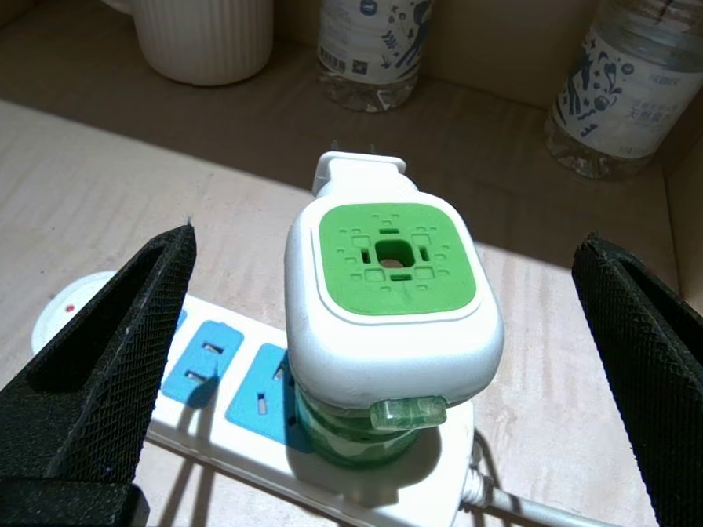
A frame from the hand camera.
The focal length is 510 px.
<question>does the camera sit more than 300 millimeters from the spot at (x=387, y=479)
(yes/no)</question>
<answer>no</answer>
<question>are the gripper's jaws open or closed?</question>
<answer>the jaws are open.</answer>
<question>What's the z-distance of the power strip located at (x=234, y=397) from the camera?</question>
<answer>178 millimeters</answer>
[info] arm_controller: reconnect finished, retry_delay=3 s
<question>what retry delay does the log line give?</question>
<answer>3 s</answer>
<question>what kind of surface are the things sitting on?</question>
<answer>they're on a light, wood-look surface.</answer>
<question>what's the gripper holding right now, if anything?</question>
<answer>nothing</answer>
